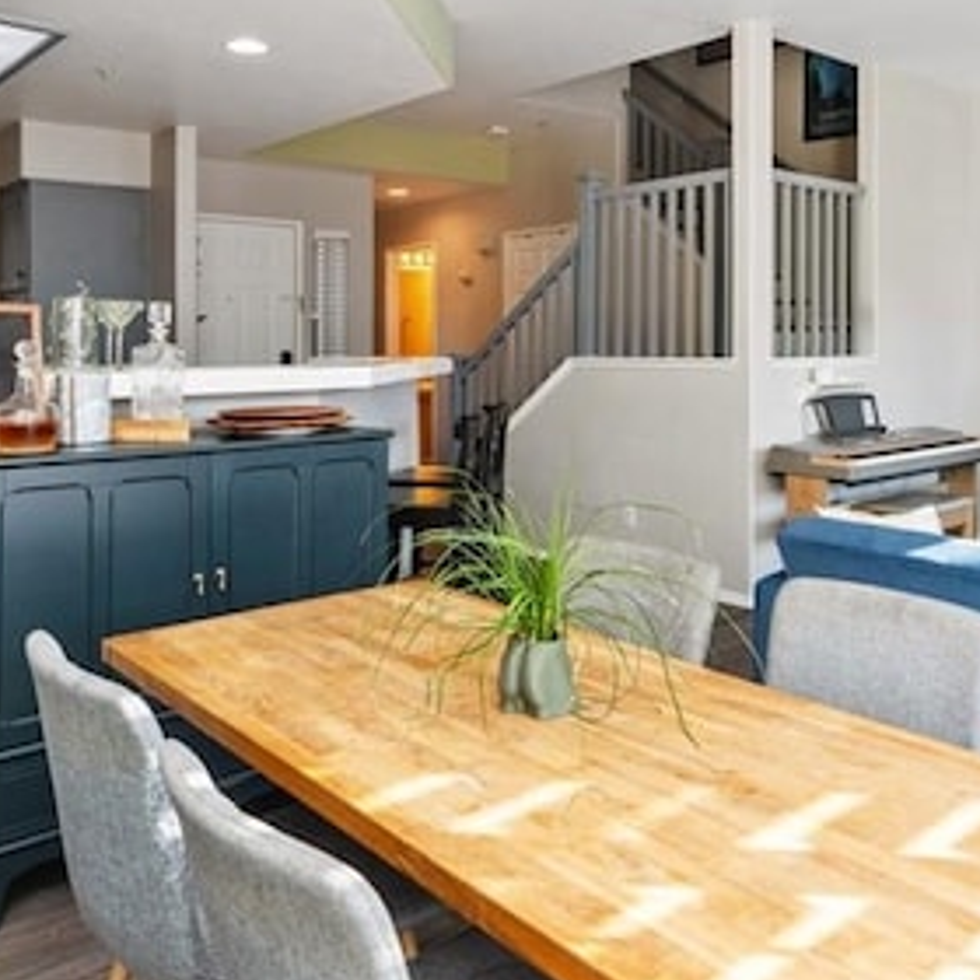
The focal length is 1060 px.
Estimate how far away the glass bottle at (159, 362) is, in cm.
280.1
